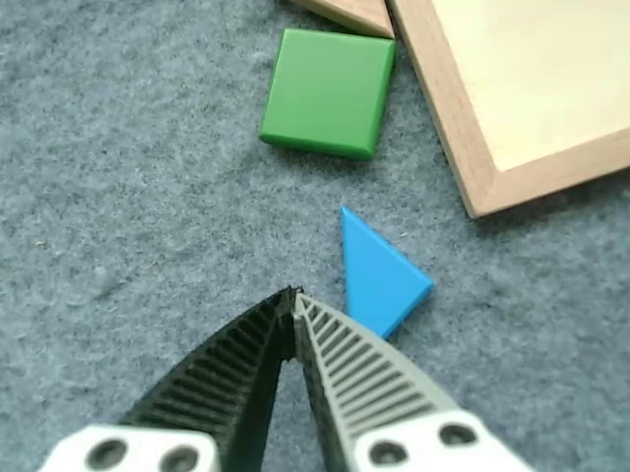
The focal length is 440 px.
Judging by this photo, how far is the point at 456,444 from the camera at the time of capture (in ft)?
0.241

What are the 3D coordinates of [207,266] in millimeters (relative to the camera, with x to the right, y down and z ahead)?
(-35, 10, 145)

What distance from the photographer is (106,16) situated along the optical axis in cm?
15.8

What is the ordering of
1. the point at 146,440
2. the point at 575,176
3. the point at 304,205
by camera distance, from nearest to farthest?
the point at 146,440, the point at 575,176, the point at 304,205

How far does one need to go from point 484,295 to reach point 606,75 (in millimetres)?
71

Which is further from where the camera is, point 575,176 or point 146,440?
point 575,176

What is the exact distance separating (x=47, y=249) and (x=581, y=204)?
0.171 metres

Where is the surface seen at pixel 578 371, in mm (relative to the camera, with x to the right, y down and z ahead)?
(74, 38, 124)

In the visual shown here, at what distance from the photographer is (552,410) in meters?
0.125

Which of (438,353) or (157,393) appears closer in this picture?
(157,393)

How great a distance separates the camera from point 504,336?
12.8 cm

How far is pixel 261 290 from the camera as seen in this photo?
0.141m

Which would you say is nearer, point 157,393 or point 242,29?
point 157,393

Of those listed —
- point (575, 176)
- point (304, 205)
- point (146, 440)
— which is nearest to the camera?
point (146, 440)

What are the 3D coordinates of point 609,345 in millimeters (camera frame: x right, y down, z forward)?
(82, 30, 123)

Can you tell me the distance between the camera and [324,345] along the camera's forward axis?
9.8cm

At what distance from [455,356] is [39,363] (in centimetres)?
13.6

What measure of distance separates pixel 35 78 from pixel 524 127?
16.6cm

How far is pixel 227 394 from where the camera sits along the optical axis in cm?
8.6

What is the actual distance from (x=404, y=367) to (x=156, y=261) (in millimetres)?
93

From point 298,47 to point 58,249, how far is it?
0.346 ft

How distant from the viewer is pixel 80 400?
14.8 cm

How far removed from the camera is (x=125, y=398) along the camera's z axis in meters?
0.146
